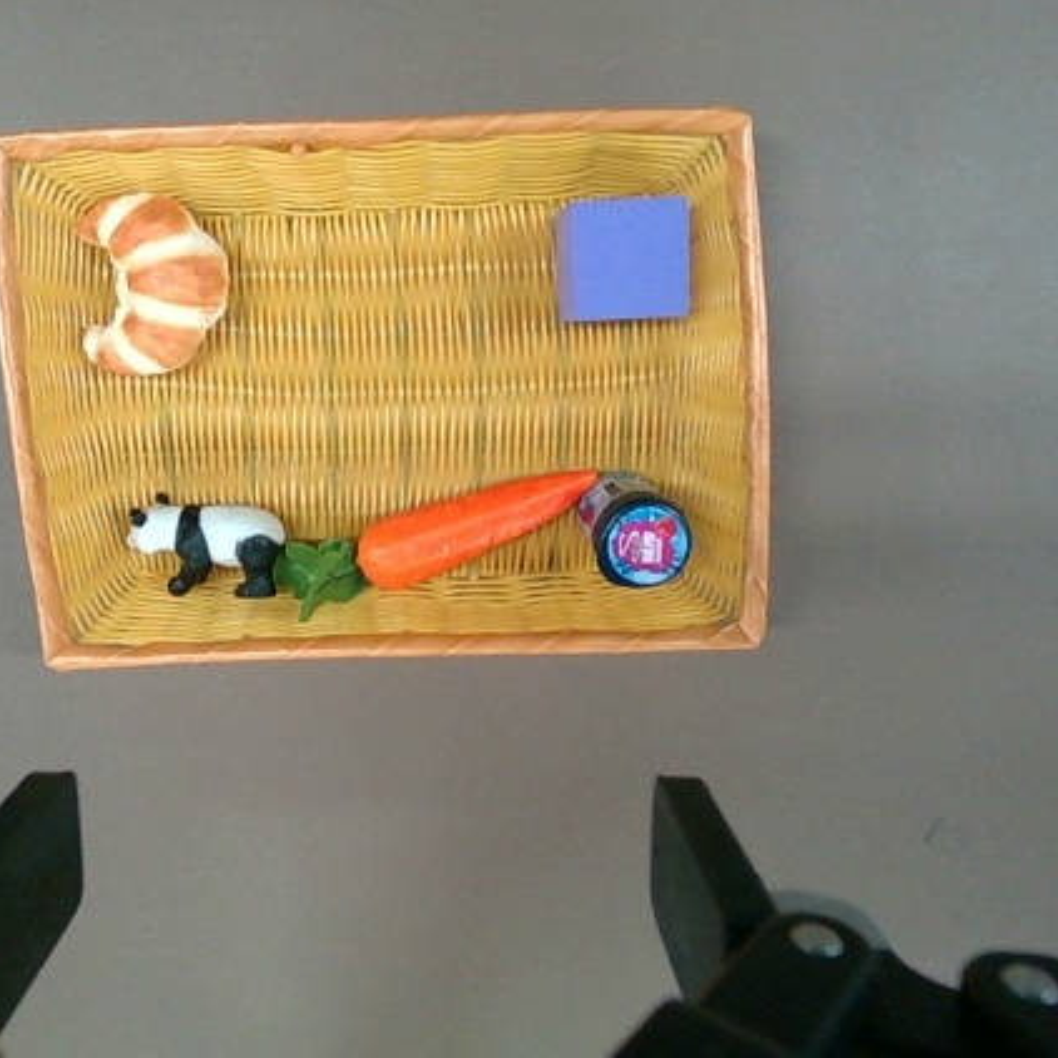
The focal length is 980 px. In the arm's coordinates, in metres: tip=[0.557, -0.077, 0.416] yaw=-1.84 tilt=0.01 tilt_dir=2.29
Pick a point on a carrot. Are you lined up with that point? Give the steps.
Carrot: at (422, 542)
Where the gripper would land: (414, 505)
Offset right in the image ≈ 0.004 m
Offset up in the image ≈ -0.019 m
Image right, in the arm's axes = (cos(yaw), sin(yaw)) = (cos(-1.84), sin(-1.84)) = (-0.266, -0.964)
Image up, in the arm's axes = (-sin(yaw), cos(yaw)) = (0.964, -0.266)
Move = offset right · image right + offset up · image up = 0.004 · (-0.266, -0.964) + (-0.019) · (0.964, -0.266) = (-0.019, 0.001) m
Target = tip + move = (0.557, -0.077) + (-0.019, 0.001) = (0.538, -0.076) m
Length of the move = √((-0.019)² + 0.001²) = 0.019 m
Lined up (within 0.02 m)? 0.019 < 0.02, so yes
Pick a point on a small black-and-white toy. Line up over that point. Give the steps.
Small black-and-white toy: at (244, 537)
Where the gripper would land: (414, 505)
Offset right in the image ≈ -0.097 m
Offset up in the image ≈ -0.014 m
Image right, in the arm's axes = (cos(yaw), sin(yaw)) = (cos(-1.84), sin(-1.84)) = (-0.266, -0.964)
Image up, in the arm's axes = (-sin(yaw), cos(yaw)) = (0.964, -0.266)
Move = offset right · image right + offset up · image up = -0.097 · (-0.266, -0.964) + (-0.014) · (0.964, -0.266) = (0.012, 0.097) m
Target = tip + move = (0.557, -0.077) + (0.012, 0.097) = (0.569, 0.020) m
Length of the move = √(0.012² + 0.097²) = 0.098 m
Lined up before moving (within 0.02 m)? 0.098 ≥ 0.02, so no
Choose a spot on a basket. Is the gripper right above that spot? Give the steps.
Basket: at (394, 367)
Where the gripper would land: (414, 505)
Offset right in the image ≈ -0.011 m
Offset up in the image ≈ 0.081 m
Image right, in the arm's axes = (cos(yaw), sin(yaw)) = (cos(-1.84), sin(-1.84)) = (-0.266, -0.964)
Image up, in the arm's axes = (-sin(yaw), cos(yaw)) = (0.964, -0.266)
Move = offset right · image right + offset up · image up = -0.011 · (-0.266, -0.964) + 0.081 · (0.964, -0.266) = (0.081, -0.011) m
Target = tip + move = (0.557, -0.077) + (0.081, -0.011) = (0.638, -0.088) m
Length of the move = √(0.081² + (-0.011)²) = 0.082 m
Lined up (within 0.02 m)? 0.082 ≥ 0.02, so no
